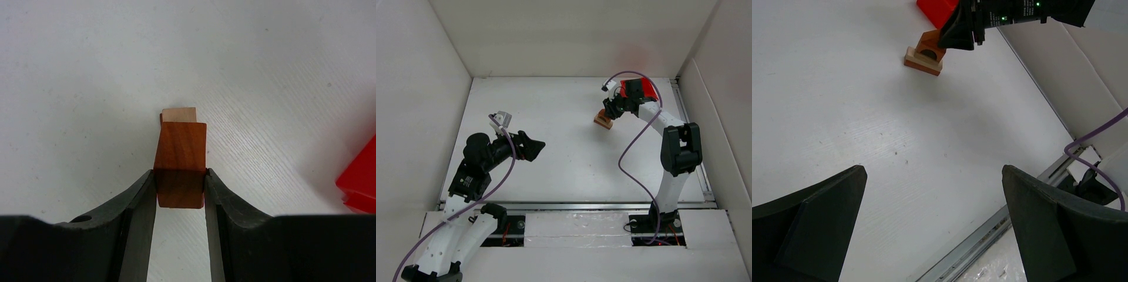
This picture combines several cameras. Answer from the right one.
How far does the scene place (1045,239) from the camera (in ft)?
0.29

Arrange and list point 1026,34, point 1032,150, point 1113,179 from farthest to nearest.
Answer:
point 1026,34, point 1032,150, point 1113,179

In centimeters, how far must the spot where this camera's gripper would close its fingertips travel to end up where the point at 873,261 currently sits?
27.7

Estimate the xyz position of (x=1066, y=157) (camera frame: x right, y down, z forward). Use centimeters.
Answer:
(37.5, 4.0, 68.9)

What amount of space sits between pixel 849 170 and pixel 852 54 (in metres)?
0.42

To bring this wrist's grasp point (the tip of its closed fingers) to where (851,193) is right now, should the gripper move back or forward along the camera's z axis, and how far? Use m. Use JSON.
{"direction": "back", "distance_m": 0.022}

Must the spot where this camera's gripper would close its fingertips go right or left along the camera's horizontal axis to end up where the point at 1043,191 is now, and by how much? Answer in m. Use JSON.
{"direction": "right", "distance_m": 0.049}

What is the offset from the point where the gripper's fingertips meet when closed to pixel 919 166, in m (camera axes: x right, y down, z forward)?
(-0.038, 0.027, 0.300)

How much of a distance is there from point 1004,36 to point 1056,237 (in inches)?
36.36

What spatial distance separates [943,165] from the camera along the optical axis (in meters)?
0.48

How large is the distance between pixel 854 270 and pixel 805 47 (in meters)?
0.41

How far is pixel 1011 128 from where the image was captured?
62.4 centimetres

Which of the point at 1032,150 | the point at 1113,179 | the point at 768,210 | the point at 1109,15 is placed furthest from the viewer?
the point at 1032,150

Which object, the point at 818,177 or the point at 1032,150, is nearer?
the point at 818,177

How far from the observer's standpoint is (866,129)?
16.86 inches

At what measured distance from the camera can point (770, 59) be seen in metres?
0.40

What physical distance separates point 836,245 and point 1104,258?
10.9 cm

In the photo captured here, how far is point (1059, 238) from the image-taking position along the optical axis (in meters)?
0.08

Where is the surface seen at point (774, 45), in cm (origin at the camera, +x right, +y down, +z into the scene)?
(-30.0, -17.9, 41.0)

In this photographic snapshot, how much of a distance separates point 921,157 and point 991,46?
0.48 metres

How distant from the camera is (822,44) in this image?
1.495 ft

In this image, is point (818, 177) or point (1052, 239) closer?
point (1052, 239)

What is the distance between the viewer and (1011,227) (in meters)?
0.49

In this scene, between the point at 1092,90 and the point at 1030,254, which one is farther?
the point at 1092,90

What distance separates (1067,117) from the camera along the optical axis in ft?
2.62

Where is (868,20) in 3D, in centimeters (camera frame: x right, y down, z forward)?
(-17.2, -29.1, 53.7)

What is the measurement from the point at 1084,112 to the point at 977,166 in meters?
0.48
